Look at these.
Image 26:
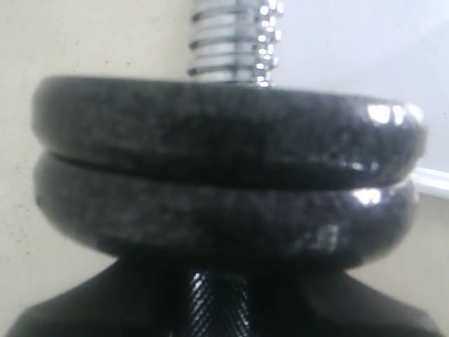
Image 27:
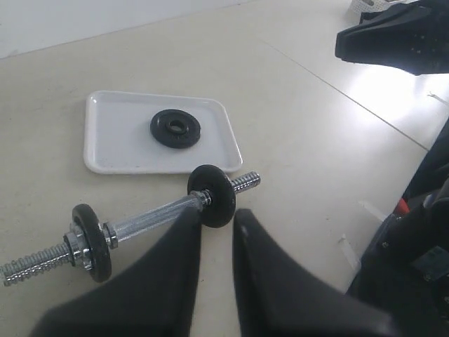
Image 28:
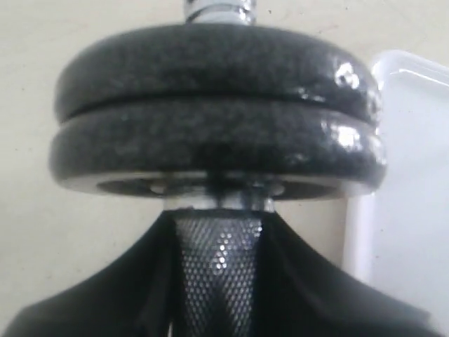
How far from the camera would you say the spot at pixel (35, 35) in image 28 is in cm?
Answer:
That's 21.1 centimeters.
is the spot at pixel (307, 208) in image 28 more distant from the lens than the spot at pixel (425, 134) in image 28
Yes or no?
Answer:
No
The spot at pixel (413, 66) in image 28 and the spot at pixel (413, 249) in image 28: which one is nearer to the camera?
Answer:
The nearer one is the spot at pixel (413, 249) in image 28.
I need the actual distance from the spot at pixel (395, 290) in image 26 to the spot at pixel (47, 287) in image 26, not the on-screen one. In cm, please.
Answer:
approx 20.2 centimeters
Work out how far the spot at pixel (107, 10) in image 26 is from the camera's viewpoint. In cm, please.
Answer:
I'd say 22.2 centimeters.
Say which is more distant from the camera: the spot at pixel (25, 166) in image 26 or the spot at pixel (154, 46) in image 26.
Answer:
The spot at pixel (154, 46) in image 26 lies farther out.
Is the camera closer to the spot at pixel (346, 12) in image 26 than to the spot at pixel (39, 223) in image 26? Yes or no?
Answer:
No
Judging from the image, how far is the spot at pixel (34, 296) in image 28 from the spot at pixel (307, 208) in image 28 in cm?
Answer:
About 14.4 centimeters, straight-line.
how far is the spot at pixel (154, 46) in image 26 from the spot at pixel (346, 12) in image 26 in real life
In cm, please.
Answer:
About 14.6 centimeters.
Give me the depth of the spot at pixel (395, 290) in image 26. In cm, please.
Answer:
The depth is 21.8 centimeters.
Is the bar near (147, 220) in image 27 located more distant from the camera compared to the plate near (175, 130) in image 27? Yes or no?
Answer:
No
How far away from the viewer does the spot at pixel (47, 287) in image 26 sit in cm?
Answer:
Somewhere near 17.7 centimeters.
